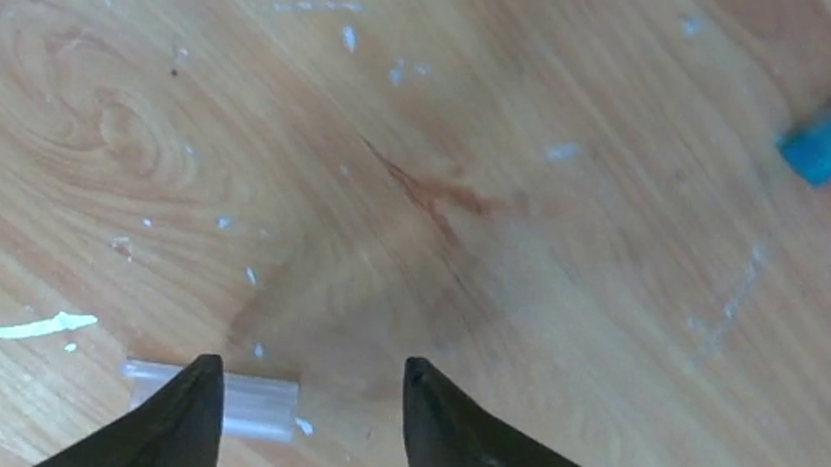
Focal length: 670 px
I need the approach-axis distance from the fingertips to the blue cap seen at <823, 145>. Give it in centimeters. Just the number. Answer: 1.4
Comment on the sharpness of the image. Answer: The image is somewhat soft and blurry, lacking fine detail.
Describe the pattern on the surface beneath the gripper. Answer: Wood grain with a knot
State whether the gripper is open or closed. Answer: The gripper is open, with a clear gap between its two fingers.
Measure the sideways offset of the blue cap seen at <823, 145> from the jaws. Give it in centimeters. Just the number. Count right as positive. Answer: +9.7
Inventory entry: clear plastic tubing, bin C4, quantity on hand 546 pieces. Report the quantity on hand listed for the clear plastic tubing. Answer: The entry lists 546 pieces of clear plastic tubing on hand.
